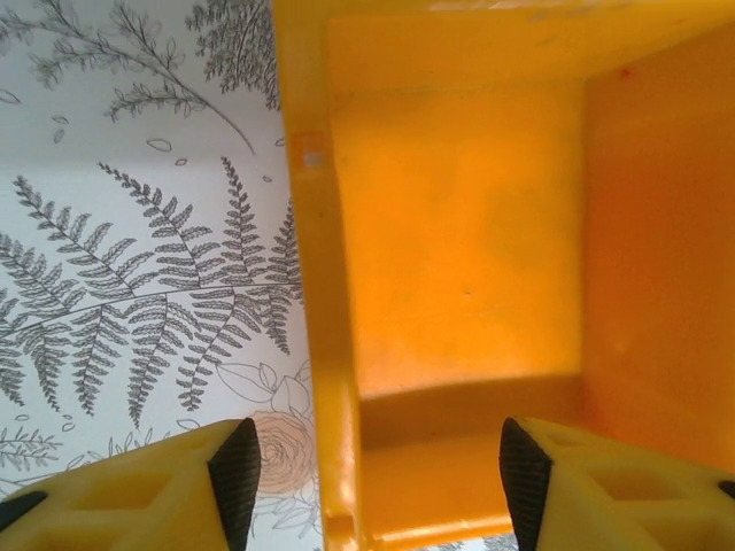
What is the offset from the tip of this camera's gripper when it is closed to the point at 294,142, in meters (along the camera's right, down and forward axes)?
(-0.019, -0.064, 0.004)

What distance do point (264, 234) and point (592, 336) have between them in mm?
140

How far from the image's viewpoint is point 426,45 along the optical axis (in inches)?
4.75

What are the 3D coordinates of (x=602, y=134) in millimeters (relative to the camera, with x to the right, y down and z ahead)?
(87, -53, 167)

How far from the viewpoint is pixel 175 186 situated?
0.163 metres

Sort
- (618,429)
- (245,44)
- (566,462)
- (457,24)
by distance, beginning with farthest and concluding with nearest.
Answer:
(618,429), (245,44), (457,24), (566,462)

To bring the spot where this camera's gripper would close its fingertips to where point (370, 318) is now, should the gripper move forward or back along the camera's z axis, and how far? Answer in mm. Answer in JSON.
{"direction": "forward", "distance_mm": 84}

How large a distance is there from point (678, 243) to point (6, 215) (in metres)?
0.231

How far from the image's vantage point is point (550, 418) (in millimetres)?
196

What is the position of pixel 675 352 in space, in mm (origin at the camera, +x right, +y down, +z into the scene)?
(102, 26, 148)

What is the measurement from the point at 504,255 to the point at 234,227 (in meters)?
0.106

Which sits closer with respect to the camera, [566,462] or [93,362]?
[566,462]

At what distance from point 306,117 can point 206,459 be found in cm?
7.0

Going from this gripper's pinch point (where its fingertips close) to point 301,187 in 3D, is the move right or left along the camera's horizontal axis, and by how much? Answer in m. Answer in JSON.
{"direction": "left", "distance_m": 0.018}

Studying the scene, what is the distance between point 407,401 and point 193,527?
0.430 ft

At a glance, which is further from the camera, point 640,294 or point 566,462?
point 640,294

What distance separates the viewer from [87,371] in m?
0.173

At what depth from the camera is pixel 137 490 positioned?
7.1cm

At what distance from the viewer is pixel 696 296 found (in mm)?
139

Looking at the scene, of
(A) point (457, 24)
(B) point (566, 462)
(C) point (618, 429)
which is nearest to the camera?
(B) point (566, 462)

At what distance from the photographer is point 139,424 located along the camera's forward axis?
179 millimetres

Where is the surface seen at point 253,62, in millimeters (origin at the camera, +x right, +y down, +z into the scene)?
(-42, -76, 158)

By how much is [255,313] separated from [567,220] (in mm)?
130

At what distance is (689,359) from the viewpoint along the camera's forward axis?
143mm

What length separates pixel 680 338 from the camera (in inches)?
5.74

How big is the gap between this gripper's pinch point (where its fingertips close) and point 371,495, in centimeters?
8.7

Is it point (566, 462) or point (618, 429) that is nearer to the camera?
point (566, 462)
